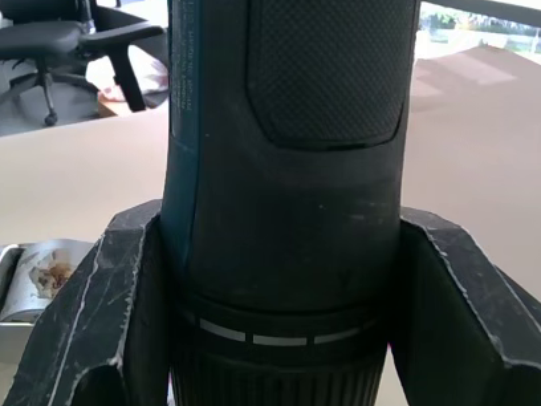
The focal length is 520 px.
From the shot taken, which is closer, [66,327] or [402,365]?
[66,327]

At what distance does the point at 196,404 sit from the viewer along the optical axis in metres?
0.09

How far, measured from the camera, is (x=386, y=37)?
0.213 ft

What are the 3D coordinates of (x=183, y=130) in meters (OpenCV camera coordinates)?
(-0.012, -0.010, 0.070)

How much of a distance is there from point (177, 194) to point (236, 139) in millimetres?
14

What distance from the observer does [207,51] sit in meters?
0.06

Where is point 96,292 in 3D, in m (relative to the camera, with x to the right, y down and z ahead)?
(-0.022, 0.011, 0.065)

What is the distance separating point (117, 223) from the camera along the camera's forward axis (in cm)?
8.0

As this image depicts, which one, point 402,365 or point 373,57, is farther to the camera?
point 402,365

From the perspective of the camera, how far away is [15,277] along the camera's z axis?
275mm

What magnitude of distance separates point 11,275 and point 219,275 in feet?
0.80

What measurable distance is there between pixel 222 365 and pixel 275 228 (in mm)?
24

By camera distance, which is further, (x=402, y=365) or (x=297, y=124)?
(x=402, y=365)

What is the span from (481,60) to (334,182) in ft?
2.65

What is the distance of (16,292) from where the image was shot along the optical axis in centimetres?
26.8

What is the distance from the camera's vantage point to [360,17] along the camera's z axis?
0.06m

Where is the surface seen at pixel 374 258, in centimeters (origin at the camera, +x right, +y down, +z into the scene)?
(1.5, 0.8, 7.7)

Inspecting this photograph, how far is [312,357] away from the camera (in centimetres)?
7.9

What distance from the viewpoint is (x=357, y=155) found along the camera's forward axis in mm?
69
